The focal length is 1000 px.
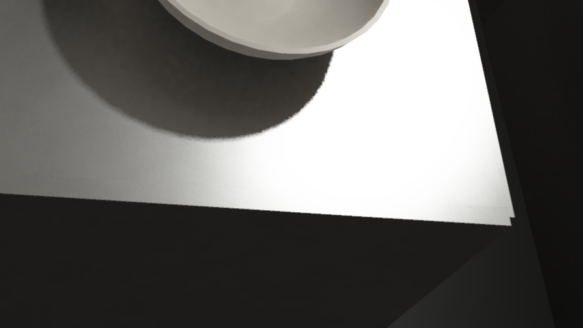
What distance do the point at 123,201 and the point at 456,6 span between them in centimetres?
23.5

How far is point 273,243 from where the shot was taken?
0.499 meters

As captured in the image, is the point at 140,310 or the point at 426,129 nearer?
the point at 426,129

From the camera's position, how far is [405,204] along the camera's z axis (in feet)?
1.615

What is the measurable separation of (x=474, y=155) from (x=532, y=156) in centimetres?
56.1

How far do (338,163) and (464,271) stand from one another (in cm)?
42.4

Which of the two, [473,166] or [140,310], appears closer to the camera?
[473,166]

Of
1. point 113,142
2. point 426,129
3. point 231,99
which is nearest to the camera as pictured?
point 113,142

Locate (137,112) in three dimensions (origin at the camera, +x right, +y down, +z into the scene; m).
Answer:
(-0.072, -0.024, 0.467)

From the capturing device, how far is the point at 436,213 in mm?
496

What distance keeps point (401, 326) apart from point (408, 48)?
13.96 inches

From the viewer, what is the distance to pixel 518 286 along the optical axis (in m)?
0.895

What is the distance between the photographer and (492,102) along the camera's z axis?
3.248 feet

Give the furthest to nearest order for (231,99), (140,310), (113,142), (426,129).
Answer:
(140,310) > (426,129) > (231,99) > (113,142)

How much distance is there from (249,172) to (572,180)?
600 mm

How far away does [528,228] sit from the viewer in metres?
0.930

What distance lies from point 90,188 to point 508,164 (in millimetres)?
597

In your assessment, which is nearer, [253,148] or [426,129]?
[253,148]

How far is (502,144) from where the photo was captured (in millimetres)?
968

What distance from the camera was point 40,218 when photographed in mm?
450

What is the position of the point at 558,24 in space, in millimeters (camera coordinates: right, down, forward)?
(274, -143, 1030)

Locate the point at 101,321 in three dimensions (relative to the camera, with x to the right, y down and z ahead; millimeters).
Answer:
(-109, 91, 576)

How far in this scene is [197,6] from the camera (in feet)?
1.651
